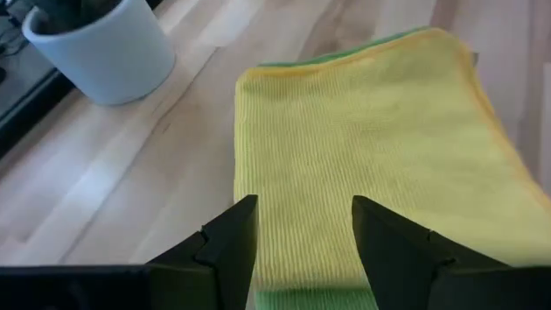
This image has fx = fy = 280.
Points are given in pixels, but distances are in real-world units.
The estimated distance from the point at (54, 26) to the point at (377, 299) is 29 centimetres.
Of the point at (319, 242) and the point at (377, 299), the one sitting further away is the point at (319, 242).
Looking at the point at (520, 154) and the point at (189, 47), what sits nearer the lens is the point at (520, 154).
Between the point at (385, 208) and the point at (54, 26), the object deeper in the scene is the point at (54, 26).
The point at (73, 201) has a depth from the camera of 23 centimetres.
